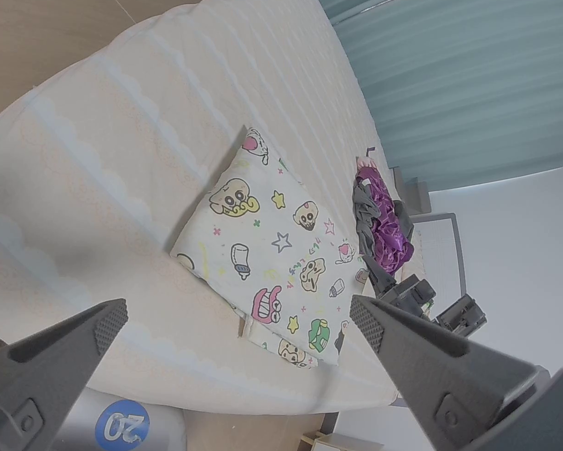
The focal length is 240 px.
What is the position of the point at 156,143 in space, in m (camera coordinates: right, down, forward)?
(-0.109, -0.071, 0.182)

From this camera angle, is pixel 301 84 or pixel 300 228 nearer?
pixel 300 228

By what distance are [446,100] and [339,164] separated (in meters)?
1.467

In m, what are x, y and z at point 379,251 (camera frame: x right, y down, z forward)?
(0.280, 0.079, 0.679)

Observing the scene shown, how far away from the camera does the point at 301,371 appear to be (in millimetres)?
362

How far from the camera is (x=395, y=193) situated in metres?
1.723

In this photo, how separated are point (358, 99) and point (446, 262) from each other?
1432mm

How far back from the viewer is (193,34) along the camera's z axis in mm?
227

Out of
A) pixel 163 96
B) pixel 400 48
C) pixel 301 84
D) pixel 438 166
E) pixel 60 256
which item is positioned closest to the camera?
pixel 60 256

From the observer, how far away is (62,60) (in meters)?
0.346

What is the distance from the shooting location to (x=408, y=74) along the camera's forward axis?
1.333 metres

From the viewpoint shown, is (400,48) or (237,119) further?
(400,48)

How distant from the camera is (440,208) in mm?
2006

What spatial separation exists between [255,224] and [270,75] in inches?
11.49

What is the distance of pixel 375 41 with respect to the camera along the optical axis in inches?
47.08

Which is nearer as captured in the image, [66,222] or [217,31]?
[66,222]

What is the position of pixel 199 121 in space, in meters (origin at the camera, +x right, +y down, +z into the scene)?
(-0.086, -0.111, 0.228)

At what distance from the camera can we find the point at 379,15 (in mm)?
1049

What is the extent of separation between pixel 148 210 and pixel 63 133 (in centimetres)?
8.8

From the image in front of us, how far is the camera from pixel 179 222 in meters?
0.195

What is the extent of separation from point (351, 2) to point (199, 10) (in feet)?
4.506

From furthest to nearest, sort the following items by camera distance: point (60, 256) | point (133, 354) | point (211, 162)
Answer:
1. point (211, 162)
2. point (133, 354)
3. point (60, 256)

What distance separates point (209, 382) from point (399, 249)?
64.3cm
